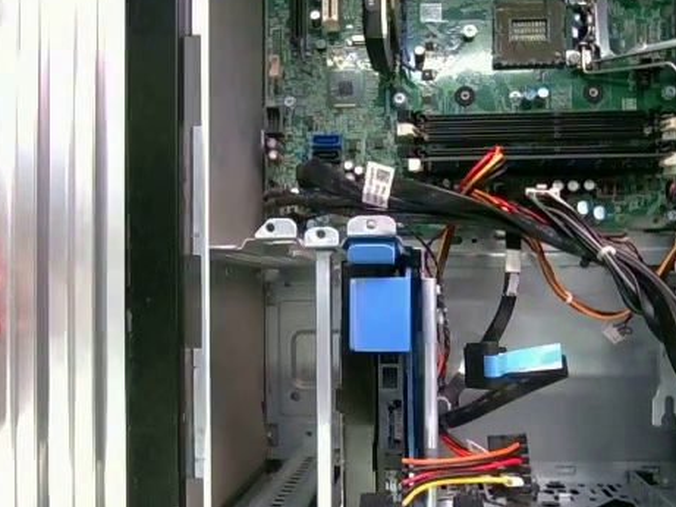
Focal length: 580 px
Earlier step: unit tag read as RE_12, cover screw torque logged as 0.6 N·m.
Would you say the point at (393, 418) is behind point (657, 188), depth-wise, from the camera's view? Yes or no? no
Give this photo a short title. Inside an open desktop computer
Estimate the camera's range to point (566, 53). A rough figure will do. I'd estimate 34cm.
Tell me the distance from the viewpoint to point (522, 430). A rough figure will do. It's roughly 34cm from the lens.
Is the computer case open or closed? The case is open, with its inside parts exposed.
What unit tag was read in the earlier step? RE_12
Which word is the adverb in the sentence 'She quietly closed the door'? Quietly
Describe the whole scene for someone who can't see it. The view looks down into an open metal computer case. A green circuit board with black memory slots fills the upper right, and black, red, orange and yellow cables run across the middle and lower right. A bright blue plastic piece sits in a metal bay near the centre, and a ribbed silvery surface runs down the left edge.
